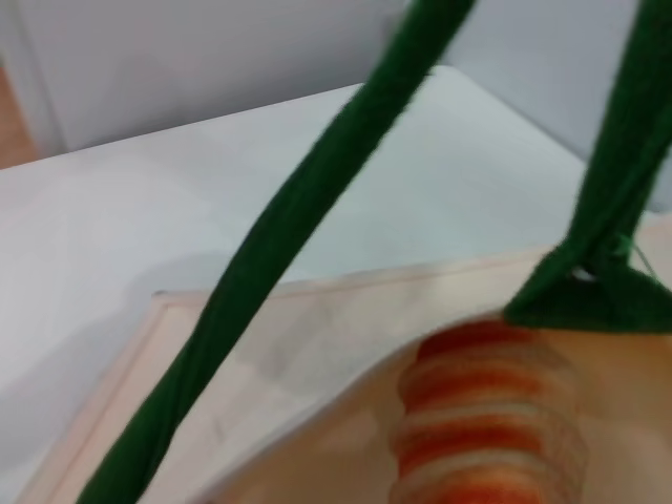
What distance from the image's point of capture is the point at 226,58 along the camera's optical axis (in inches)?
27.38

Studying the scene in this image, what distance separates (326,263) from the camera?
1.619 feet

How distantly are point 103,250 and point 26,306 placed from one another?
73 millimetres

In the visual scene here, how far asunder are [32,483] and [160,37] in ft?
1.49

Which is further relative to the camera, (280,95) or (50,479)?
(280,95)

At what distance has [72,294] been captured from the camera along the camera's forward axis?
18.85 inches

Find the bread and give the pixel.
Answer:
[483,421]

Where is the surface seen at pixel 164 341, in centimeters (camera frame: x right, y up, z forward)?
(-12.3, -6.1, 43.9)

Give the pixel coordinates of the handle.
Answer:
[274, 253]

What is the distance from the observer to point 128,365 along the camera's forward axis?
424 mm

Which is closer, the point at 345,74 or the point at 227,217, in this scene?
the point at 227,217

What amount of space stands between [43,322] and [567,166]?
443mm

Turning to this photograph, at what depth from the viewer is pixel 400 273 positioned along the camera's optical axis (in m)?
0.48

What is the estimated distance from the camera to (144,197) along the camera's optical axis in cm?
57.6

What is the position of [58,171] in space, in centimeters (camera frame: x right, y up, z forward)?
(-28.0, 8.0, 63.0)

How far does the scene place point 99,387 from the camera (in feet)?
1.34

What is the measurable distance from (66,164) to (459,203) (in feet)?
1.28

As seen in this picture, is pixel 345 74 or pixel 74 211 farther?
pixel 345 74

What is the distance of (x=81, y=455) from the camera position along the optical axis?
1.222 feet
